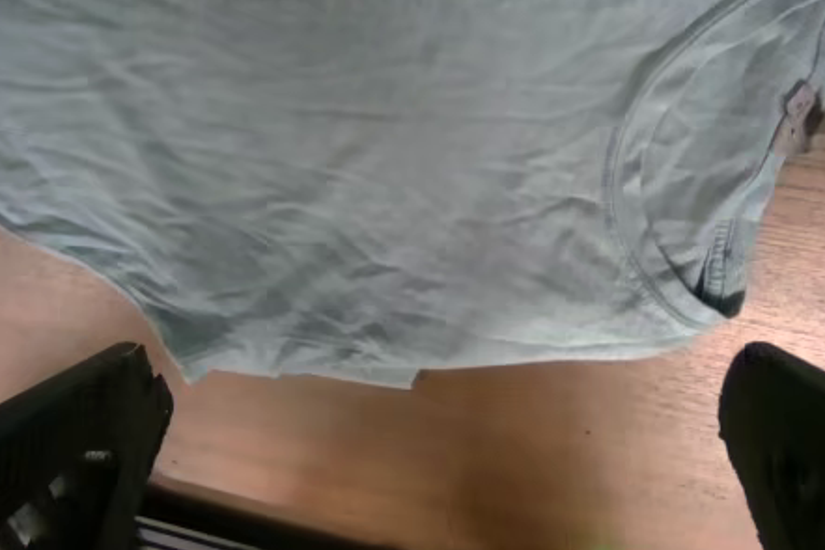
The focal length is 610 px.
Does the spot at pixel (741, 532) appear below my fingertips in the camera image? Yes
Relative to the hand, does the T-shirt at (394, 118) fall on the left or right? Left
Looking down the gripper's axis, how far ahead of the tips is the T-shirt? Approximately 0.226m
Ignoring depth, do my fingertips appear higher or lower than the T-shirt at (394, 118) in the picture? Lower
